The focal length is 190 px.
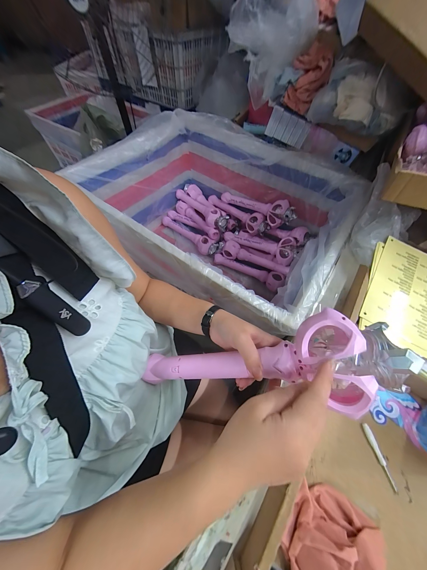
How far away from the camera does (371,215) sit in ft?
1.496

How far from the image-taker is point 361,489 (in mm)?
279

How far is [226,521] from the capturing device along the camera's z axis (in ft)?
0.858

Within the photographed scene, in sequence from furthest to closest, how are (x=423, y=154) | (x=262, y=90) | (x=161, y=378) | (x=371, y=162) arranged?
(x=371, y=162) > (x=262, y=90) > (x=423, y=154) > (x=161, y=378)

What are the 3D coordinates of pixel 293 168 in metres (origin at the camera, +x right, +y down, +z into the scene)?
(0.294, -0.425, 0.713)

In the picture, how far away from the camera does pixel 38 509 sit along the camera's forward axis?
0.179 metres

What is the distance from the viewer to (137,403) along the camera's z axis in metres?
0.312

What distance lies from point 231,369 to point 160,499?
5.75 inches

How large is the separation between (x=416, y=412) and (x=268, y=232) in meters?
0.754

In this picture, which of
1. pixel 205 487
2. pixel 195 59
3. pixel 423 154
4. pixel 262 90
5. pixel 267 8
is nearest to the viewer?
pixel 205 487

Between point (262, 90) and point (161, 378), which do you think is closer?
point (161, 378)

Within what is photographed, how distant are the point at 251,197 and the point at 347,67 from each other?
0.451 meters

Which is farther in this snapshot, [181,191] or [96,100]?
[96,100]

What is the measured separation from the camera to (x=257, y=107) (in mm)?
732

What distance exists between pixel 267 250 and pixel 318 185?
0.958 ft

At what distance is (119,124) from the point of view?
1.098m

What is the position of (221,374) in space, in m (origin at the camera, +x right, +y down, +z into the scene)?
(0.012, 0.133, 0.290)

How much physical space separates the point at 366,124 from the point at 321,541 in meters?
0.877

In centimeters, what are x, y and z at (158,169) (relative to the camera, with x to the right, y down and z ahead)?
(-23.8, -49.8, 84.1)

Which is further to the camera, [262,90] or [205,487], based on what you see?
[262,90]

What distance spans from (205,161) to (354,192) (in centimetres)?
63.5

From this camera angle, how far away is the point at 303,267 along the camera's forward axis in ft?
1.500

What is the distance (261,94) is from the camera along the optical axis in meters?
0.703
